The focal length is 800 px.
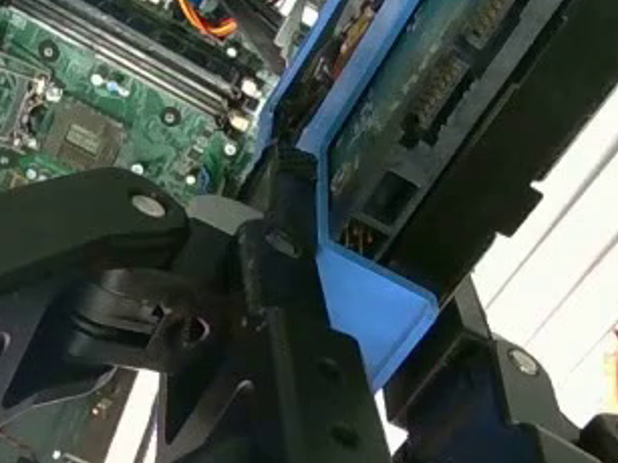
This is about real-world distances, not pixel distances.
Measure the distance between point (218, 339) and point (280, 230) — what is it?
0.02 metres

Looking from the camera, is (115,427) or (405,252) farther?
(115,427)

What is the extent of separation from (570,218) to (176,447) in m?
0.44

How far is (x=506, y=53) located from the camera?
116 mm

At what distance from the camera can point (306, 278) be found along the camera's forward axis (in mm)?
113

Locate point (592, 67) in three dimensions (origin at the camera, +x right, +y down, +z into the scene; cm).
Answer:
(4.0, -2.3, 11.3)

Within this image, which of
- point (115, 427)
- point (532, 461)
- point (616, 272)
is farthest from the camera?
point (616, 272)

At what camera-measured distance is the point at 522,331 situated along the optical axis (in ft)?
1.77

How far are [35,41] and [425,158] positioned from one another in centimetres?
37.6

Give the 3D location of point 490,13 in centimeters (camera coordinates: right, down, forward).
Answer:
(2.6, -3.1, 11.7)

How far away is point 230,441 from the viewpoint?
87 millimetres

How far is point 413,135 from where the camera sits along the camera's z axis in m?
0.12

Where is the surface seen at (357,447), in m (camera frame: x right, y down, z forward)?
(0.005, 0.022, 0.082)

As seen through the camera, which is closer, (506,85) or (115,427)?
(506,85)

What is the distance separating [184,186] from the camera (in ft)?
1.58

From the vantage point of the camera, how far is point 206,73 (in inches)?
17.30

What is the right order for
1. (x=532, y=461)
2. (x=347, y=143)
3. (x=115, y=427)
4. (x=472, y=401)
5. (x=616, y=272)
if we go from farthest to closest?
(x=616, y=272), (x=115, y=427), (x=347, y=143), (x=472, y=401), (x=532, y=461)

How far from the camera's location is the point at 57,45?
0.45 m

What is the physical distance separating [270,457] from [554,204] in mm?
447

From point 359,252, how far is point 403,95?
0.03m

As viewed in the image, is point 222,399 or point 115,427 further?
point 115,427

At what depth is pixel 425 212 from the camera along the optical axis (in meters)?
0.13

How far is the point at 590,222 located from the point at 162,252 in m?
0.43
